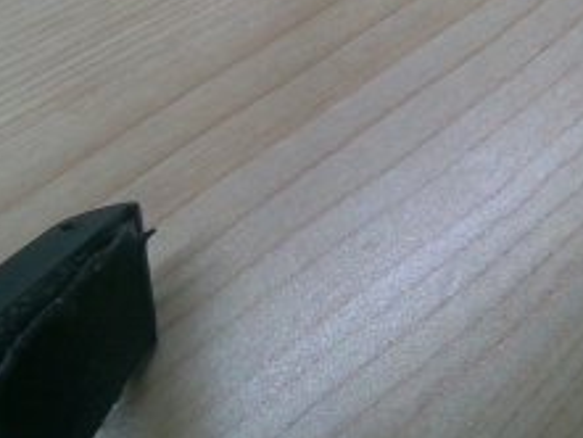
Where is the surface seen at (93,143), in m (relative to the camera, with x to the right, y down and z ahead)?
(-0.040, -0.016, 0.124)

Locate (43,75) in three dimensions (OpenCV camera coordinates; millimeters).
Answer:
(-54, -32, 132)

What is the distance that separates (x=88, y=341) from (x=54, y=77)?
77 mm

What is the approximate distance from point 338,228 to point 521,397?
0.145 feet

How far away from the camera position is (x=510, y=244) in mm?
105

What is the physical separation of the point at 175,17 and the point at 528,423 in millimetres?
113

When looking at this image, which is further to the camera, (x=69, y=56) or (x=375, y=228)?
(x=69, y=56)

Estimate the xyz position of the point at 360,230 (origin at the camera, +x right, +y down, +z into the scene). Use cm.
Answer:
(1.3, 0.2, 11.0)

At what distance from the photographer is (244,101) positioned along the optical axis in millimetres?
124

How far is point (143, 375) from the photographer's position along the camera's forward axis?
10.5cm

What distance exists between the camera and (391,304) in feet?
0.341

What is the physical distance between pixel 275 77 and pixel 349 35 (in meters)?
0.020

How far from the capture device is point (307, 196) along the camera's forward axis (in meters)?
0.114

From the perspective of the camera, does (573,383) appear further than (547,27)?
No

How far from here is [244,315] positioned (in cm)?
10.7

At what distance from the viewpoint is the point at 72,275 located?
0.241ft

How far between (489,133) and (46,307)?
86 millimetres

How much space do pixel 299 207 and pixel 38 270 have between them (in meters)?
0.053

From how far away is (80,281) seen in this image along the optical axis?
0.073 metres

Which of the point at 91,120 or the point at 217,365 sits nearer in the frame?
the point at 217,365

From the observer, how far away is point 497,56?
12.0 cm
